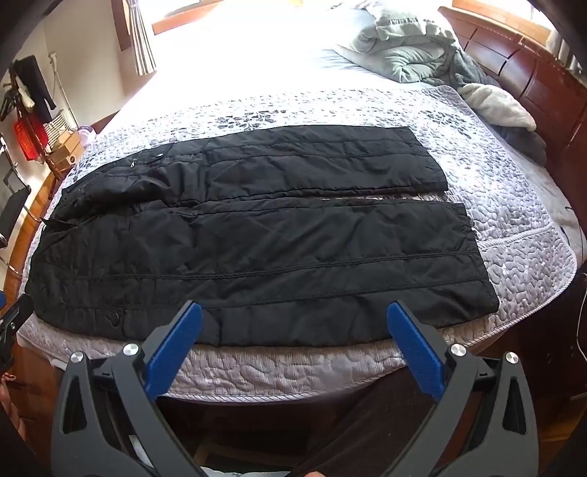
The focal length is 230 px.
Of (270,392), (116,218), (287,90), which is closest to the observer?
(270,392)

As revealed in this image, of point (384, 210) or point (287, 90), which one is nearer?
point (384, 210)

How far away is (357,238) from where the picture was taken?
272 mm

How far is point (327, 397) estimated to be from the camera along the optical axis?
0.23 meters

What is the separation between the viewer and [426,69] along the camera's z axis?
0.65 meters

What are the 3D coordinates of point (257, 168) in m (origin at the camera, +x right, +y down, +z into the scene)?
(-0.056, -0.113, 0.328)

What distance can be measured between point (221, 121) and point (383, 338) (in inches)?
23.22

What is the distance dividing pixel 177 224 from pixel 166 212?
3.4 centimetres

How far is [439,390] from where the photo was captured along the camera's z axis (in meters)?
0.06

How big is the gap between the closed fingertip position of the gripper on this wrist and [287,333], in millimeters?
111

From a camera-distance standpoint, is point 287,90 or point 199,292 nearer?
point 199,292

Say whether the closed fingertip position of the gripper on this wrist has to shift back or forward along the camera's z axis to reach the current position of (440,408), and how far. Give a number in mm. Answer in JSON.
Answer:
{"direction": "back", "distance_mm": 87}

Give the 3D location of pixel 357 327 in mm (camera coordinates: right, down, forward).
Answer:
(68, 92, 227)

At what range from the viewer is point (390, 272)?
0.826 feet

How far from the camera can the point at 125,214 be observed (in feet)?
0.93

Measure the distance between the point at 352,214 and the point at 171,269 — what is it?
0.24 metres

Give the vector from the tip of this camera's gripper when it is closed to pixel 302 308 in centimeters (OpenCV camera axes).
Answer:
(0.7, 3.4, 10.5)

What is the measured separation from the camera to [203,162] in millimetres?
336

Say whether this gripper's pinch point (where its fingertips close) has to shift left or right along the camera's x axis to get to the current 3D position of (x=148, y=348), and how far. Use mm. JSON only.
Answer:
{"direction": "left", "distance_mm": 62}

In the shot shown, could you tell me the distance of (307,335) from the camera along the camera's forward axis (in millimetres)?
223

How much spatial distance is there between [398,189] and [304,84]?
584 millimetres

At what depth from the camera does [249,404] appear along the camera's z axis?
0.708 ft

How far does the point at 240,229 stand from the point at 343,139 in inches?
10.06

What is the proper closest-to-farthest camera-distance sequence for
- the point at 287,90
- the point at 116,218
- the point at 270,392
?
1. the point at 270,392
2. the point at 116,218
3. the point at 287,90

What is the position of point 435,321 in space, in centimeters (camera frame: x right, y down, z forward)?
(17.1, 9.6, 22.4)

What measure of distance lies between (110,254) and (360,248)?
34.1 cm

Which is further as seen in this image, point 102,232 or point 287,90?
point 287,90
